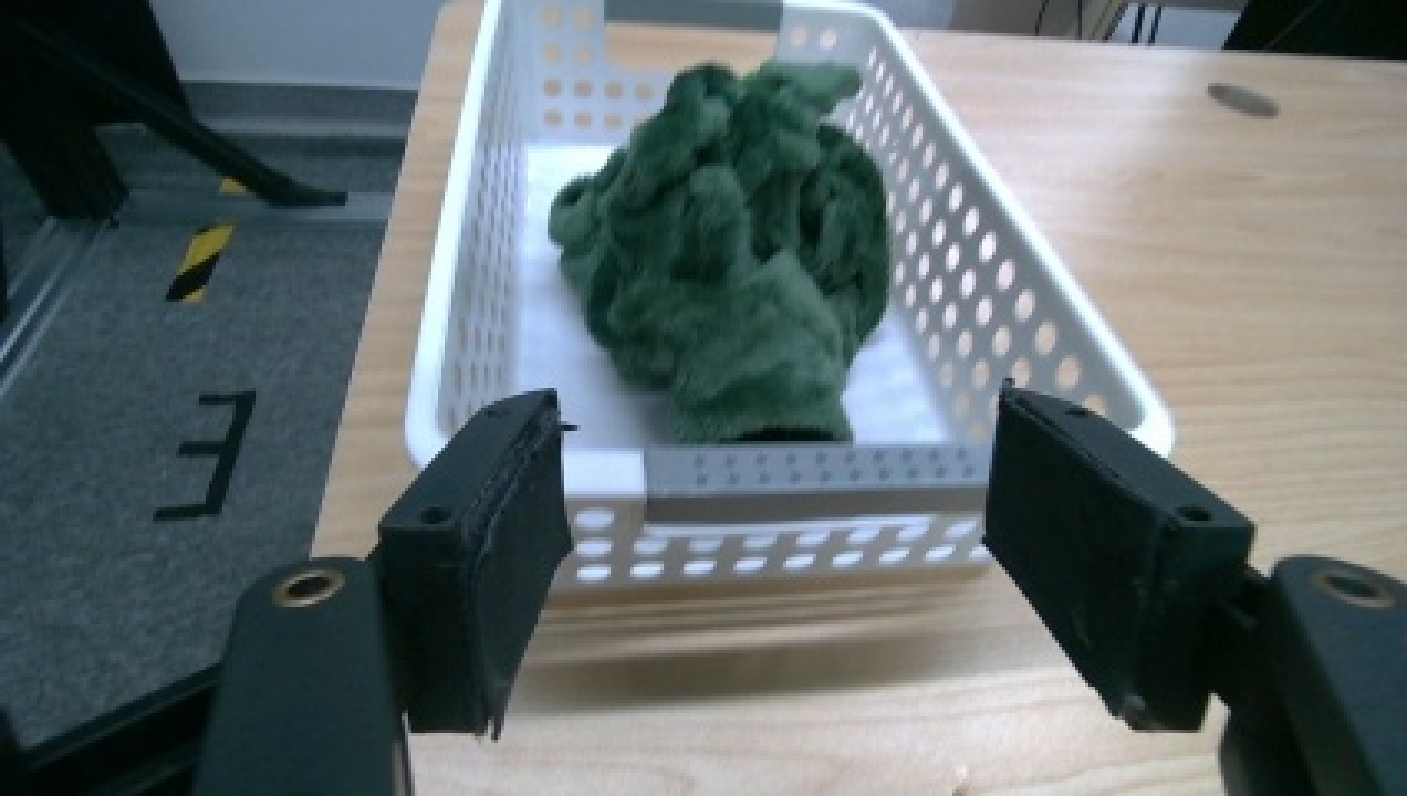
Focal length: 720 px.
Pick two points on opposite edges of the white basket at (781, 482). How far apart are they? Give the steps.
Actual size ≈ 17.3 cm
Opposite edges: (429, 296), (1086, 296)
Size in the image = 1086 − 429 = 657 px
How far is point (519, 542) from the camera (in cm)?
8.2
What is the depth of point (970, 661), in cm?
20.6
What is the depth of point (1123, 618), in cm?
7.4
